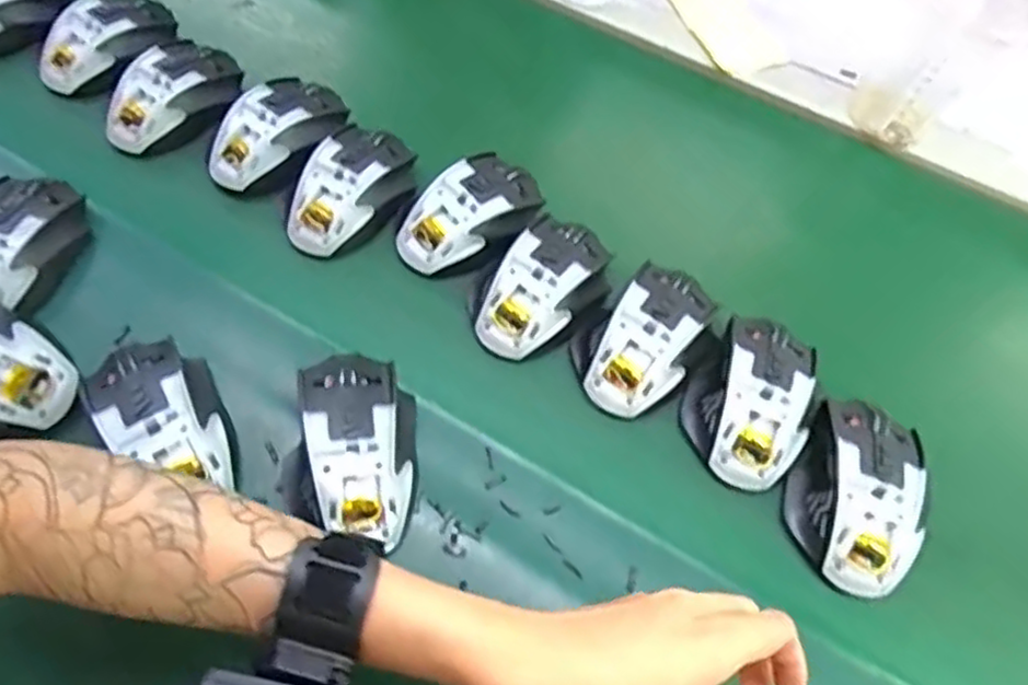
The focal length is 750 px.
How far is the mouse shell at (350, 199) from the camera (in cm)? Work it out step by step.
Endpoints: (292, 245), (399, 138)
Actual size: about 11.1 cm
Size in the image = sqrt((399 - 292)^2 + (245 - 138)^2) = 151 px
Depth = focal length * actual size / size in the image = 750 * 11.1 / 151 = 55.1 cm
